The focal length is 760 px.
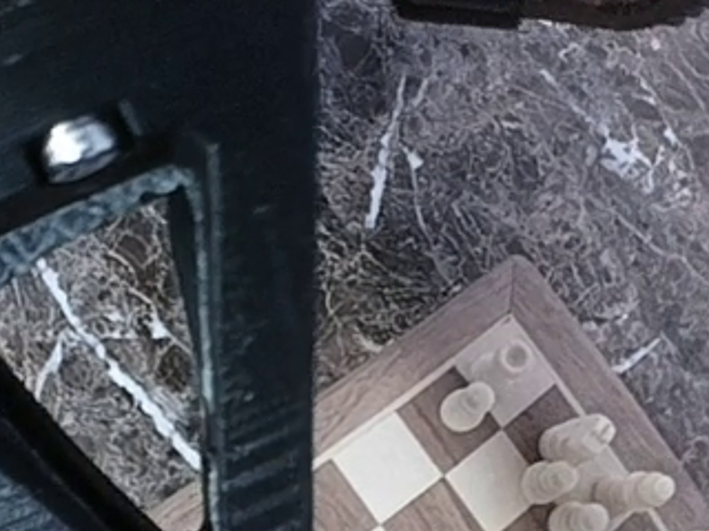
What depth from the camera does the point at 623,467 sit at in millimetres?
285

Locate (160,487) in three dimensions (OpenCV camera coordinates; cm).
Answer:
(-7.5, 8.7, 28.2)

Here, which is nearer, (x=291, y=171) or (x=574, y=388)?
(x=291, y=171)

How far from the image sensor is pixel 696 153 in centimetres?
37.9

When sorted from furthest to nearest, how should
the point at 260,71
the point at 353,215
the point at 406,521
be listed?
the point at 353,215 → the point at 406,521 → the point at 260,71

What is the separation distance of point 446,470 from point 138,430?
0.399ft

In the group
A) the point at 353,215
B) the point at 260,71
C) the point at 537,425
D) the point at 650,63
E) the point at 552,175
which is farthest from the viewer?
the point at 650,63

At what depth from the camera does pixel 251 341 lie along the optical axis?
67 mm

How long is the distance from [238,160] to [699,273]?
0.342 metres

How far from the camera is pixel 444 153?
0.355 meters

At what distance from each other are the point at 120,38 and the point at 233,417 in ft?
0.116

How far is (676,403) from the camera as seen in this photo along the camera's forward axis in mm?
326

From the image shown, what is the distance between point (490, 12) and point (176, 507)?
21.4 cm

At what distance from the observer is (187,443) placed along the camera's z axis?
290mm

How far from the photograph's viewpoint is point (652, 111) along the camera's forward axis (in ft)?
1.260

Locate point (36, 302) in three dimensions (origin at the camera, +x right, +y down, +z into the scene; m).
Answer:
(-0.134, 0.015, 0.301)

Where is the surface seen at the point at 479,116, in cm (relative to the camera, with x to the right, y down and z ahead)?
(6.2, -7.3, 36.5)

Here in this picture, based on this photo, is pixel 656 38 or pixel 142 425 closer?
pixel 142 425

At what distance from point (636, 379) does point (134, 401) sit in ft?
0.722

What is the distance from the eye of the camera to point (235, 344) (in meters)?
0.067

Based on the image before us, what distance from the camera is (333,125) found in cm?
35.2

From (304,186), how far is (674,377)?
1.024 feet

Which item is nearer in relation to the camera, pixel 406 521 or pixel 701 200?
pixel 406 521
